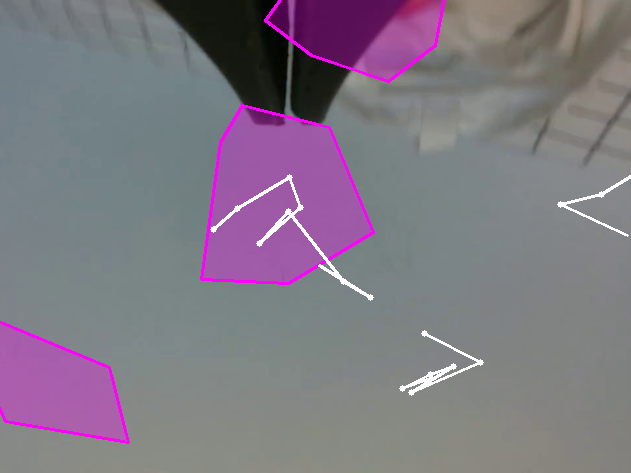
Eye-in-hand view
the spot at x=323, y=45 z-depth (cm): 8.4
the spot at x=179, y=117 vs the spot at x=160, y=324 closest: spot at x=160, y=324
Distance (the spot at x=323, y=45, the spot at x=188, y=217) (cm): 49.0
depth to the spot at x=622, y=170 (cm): 54.5
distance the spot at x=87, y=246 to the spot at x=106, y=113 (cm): 16.3
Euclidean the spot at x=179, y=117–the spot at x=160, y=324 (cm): 23.0
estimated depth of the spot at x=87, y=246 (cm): 54.9
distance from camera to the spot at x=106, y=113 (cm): 63.0
